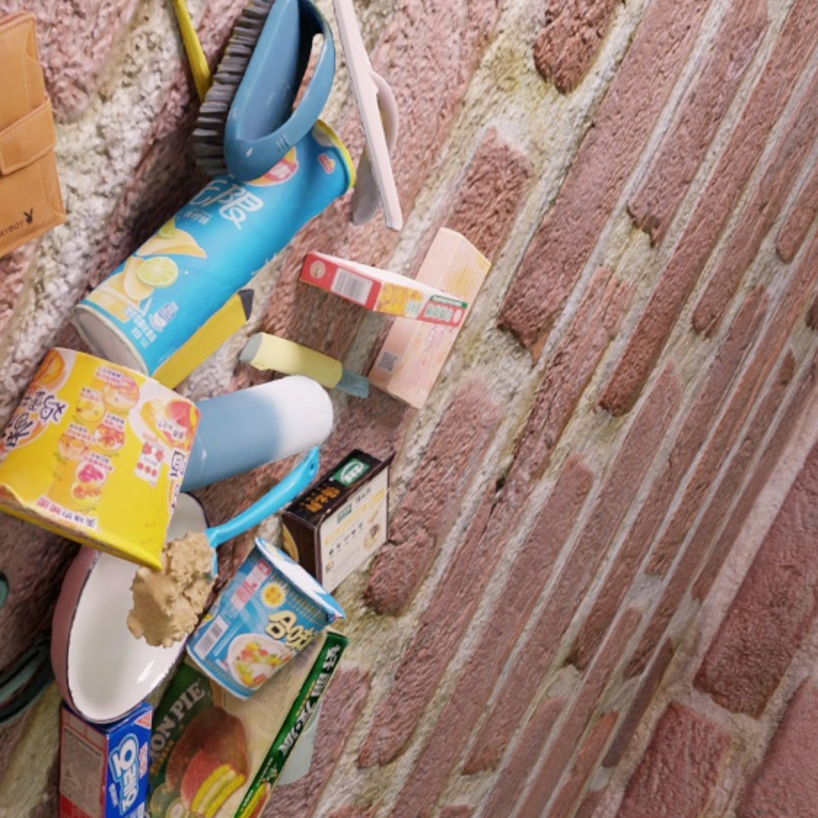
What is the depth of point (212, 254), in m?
0.87
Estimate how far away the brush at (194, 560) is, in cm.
105.6
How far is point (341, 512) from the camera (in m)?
1.23
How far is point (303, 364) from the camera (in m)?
1.13
